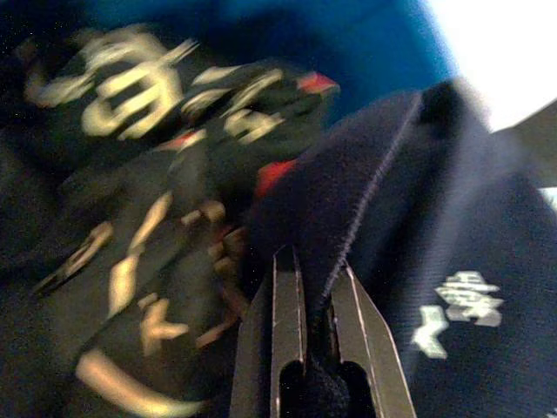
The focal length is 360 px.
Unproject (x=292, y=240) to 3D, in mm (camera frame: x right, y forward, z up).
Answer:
(3, 96, -9)

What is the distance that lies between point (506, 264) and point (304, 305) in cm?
6.9

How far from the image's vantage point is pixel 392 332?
0.09 meters

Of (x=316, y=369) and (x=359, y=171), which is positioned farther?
(x=359, y=171)

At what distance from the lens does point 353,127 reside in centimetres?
11.2

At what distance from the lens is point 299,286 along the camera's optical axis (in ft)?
0.26

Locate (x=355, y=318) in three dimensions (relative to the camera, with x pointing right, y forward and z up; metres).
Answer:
(0.015, 0.072, -0.023)

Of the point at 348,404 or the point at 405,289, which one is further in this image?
the point at 405,289

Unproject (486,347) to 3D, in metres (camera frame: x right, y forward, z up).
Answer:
(0.054, 0.094, -0.037)

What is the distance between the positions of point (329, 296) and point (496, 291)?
0.184 feet

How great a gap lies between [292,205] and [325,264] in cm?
2.9

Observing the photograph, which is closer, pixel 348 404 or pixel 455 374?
pixel 348 404

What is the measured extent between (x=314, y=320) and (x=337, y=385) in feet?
0.04

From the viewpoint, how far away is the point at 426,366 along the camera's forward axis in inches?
3.59

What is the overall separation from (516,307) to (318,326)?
6.3 centimetres

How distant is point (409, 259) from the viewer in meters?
0.10

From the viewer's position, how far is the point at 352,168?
0.10 m

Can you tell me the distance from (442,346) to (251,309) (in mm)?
53

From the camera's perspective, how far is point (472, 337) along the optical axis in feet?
0.31

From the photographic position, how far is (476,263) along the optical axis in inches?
4.10

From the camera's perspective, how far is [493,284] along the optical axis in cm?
10.3
